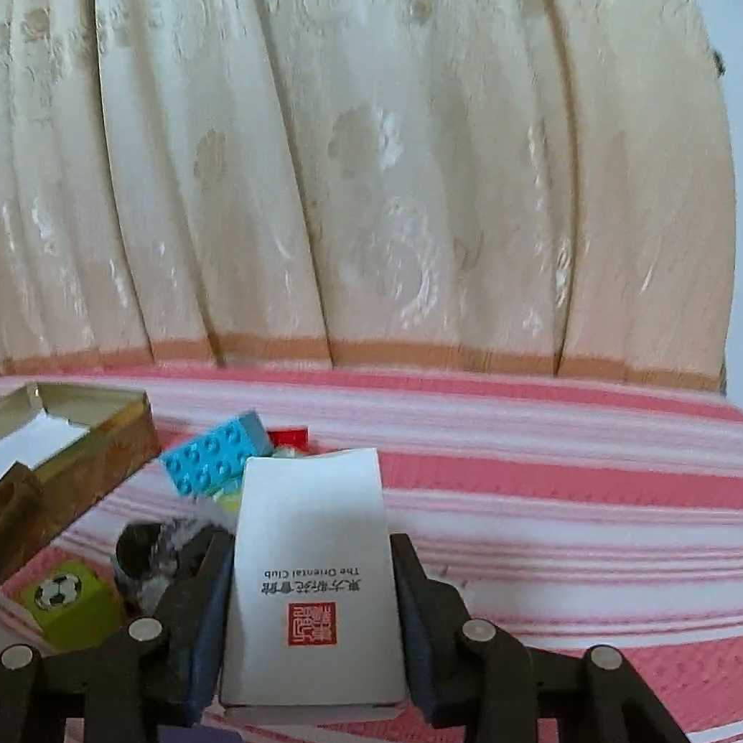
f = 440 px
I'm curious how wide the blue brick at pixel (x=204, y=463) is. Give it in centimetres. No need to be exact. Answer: About 3 cm across.
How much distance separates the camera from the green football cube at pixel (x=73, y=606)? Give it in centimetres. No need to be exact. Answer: Close to 17 cm.
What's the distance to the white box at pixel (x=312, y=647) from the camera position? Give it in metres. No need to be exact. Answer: Approximately 0.09 m.
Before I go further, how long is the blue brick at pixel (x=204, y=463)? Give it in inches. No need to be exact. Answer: My estimate is 3 in.
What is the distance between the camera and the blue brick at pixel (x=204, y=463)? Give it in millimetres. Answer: I'd say 275 mm.
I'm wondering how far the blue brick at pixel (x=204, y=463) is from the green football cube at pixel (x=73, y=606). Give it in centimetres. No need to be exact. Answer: My estimate is 13 cm.
